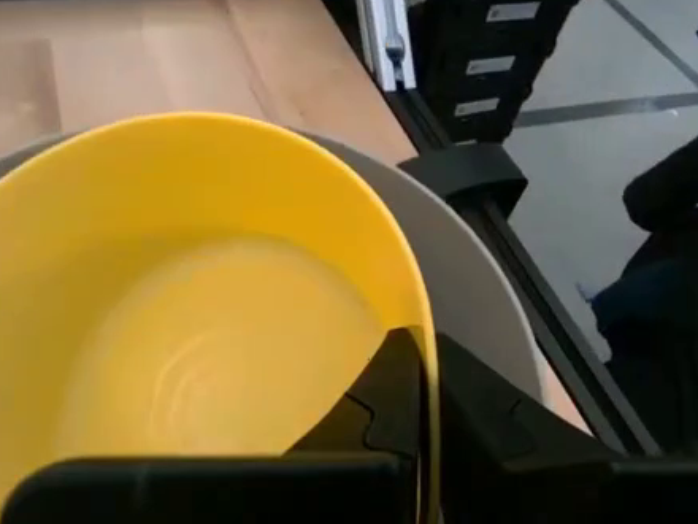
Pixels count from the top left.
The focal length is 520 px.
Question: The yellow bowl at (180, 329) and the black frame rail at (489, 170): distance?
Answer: 17.0 cm.

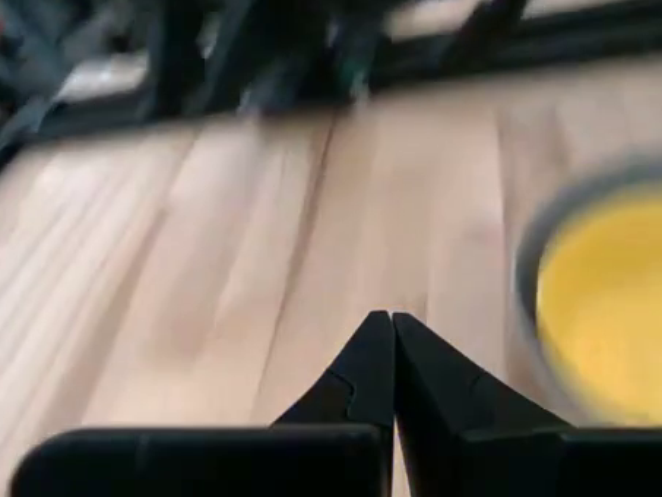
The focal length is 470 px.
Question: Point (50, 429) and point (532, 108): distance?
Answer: 46.9 cm.

